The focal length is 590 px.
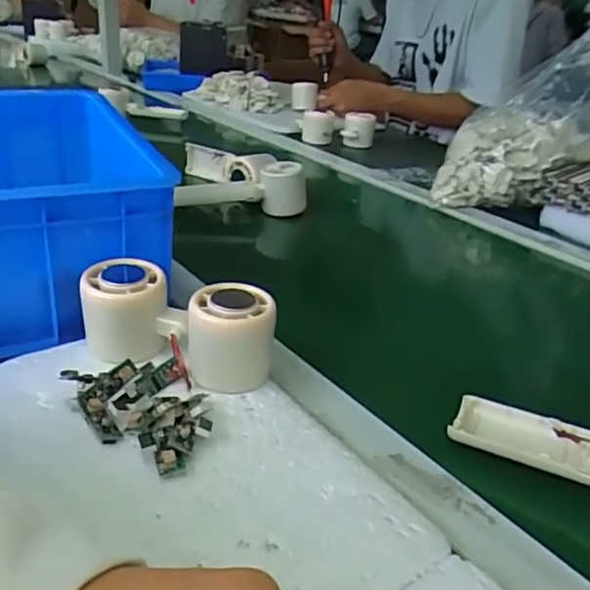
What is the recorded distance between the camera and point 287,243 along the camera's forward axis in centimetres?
74.9

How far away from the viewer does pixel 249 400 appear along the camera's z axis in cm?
38.2

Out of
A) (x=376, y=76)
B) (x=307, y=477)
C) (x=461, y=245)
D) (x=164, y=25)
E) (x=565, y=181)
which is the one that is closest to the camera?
(x=307, y=477)

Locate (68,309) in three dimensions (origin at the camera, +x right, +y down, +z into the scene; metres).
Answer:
(-0.163, 0.010, 0.426)

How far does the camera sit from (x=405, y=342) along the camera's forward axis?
1224 millimetres

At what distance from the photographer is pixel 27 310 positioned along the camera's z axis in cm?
42.3

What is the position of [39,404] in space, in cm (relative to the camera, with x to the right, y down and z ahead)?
(-15.7, 6.8, 36.4)

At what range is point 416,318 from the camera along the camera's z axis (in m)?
1.19

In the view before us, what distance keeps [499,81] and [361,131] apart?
1.185 feet

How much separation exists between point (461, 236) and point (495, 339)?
35.2 cm

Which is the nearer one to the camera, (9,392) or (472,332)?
(9,392)

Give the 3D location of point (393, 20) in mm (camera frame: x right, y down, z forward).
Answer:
(218, -611, 1314)

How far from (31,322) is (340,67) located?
1.00m

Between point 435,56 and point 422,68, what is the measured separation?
52 millimetres

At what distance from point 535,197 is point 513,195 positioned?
39mm

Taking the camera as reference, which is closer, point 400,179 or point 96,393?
point 96,393

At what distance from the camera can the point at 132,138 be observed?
478mm

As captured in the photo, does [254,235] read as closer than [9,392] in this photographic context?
No

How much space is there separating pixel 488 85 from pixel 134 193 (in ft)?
3.28

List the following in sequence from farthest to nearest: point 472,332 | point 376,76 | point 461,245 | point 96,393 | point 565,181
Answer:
point 376,76
point 472,332
point 461,245
point 565,181
point 96,393

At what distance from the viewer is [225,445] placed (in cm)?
34.3

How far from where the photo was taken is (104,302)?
0.38 meters

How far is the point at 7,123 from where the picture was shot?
541mm
